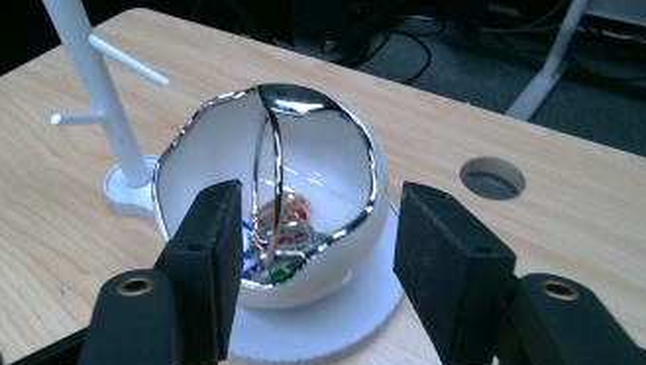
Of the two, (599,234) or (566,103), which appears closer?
(599,234)

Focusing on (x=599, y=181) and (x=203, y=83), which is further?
(x=203, y=83)

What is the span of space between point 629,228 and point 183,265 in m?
0.346

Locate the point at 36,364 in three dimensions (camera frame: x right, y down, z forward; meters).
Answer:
(-0.043, 0.027, 0.059)

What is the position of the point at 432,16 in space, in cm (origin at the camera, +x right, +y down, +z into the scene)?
(48.1, -73.3, 196.9)

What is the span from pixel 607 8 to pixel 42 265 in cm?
163.0

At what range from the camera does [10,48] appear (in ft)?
3.019

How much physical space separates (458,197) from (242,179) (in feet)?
0.557

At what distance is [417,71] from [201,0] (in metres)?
0.831

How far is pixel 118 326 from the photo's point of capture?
0.190 feet

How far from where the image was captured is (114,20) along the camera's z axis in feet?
1.944

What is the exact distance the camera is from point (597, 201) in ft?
1.110

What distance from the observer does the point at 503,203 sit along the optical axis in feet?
1.113

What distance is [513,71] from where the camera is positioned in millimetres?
1659

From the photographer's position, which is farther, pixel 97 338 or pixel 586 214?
pixel 586 214

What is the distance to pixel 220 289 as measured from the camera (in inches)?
2.95

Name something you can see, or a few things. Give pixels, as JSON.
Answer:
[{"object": "chrome bowl", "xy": [283, 193]}]

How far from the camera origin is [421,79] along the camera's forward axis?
1.649 meters
